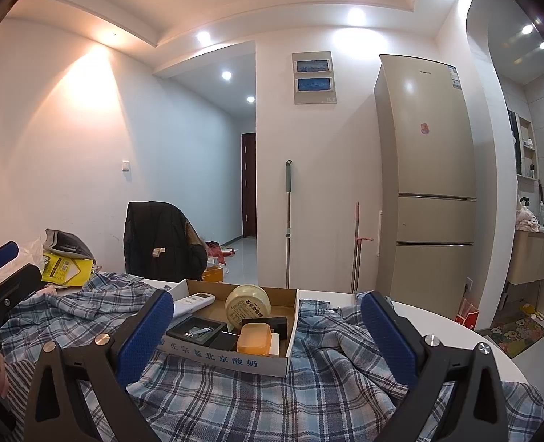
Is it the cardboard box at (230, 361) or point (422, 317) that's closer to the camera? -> cardboard box at (230, 361)
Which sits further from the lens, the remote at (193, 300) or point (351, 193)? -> point (351, 193)
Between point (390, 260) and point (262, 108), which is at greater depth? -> point (262, 108)
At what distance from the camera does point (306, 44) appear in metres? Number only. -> 1.44
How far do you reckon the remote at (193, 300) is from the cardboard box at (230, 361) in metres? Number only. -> 0.17
